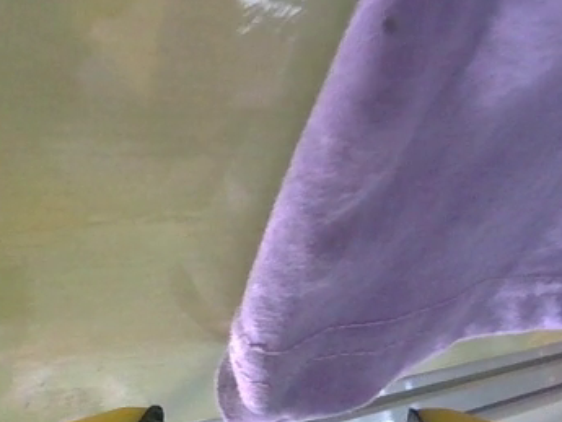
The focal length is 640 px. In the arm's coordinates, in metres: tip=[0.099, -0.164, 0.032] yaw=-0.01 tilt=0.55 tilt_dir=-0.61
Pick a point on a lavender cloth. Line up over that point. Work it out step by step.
Lavender cloth: at (556, 109)
Spot straight below the gripper: (218, 275)
Error right in the picture: about 0.068 m
Error up in the picture: about 0.015 m
Picture right, in the arm's axes = (cos(yaw), sin(yaw)) = (cos(-0.01), sin(-0.01)) = (1.000, -0.010)
Picture up, in the arm's axes = (-sin(yaw), cos(yaw)) = (0.010, 1.000)
Move = error right * picture right + error up * picture up = 0.068 * (1.000, -0.010) + 0.015 * (0.010, 1.000) = (0.068, 0.014) m
New position = tip + move = (0.099, -0.164) + (0.068, 0.014) = (0.167, -0.150) m
Distance to move = sqrt(0.068^2 + 0.014^2) = 0.069 m
Lined up before moving (within 0.02 m)? 0.069 >= 0.02, so no
